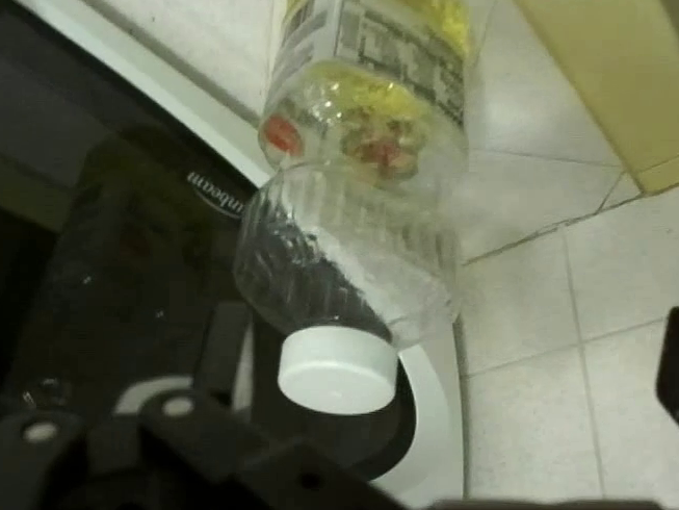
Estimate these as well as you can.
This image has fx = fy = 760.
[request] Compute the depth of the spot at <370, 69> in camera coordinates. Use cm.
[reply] Roughly 30.8 centimeters.
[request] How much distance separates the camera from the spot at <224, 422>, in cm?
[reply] Roughly 11.1 centimeters.
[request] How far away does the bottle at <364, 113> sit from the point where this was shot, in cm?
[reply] Roughly 31.1 centimeters.
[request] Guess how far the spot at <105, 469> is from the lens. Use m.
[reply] Roughly 0.108 meters.
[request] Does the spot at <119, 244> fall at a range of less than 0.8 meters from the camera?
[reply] Yes.
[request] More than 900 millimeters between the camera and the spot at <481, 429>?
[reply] No.
